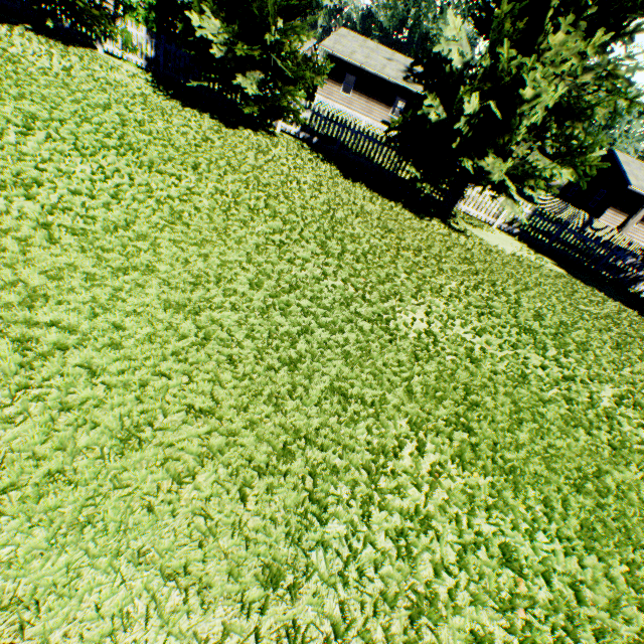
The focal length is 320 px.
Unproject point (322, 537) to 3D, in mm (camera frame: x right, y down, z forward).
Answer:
(3, 1364, 2035)

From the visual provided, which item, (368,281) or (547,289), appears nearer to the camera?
(368,281)

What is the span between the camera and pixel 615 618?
2.38 metres

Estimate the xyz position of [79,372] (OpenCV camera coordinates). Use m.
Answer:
(-1.77, 0.37, 2.36)

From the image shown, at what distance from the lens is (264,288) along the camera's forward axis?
13.1ft

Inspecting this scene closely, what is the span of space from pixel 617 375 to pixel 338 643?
276 inches

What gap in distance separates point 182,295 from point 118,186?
2.70 m

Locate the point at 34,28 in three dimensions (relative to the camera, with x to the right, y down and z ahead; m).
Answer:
(-10.22, -10.43, 11.45)

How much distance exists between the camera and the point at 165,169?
19.2 ft

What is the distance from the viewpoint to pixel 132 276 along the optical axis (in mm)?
3303

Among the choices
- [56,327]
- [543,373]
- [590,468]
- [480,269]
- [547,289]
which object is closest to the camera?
[56,327]

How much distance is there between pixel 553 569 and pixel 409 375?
1.93m

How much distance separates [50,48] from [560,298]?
16.7 m

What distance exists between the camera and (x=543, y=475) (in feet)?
10.6

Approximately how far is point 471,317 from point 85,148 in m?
7.04

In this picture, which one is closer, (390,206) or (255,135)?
(390,206)

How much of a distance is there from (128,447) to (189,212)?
382 centimetres

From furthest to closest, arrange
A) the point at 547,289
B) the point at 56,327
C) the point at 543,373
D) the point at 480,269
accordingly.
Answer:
the point at 547,289, the point at 480,269, the point at 543,373, the point at 56,327

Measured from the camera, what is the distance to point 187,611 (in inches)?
63.5

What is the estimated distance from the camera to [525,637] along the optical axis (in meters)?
2.06

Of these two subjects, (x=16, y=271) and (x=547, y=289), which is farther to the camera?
(x=547, y=289)

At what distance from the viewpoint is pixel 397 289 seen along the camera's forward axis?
17.7 feet

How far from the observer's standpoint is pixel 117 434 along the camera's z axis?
208 centimetres
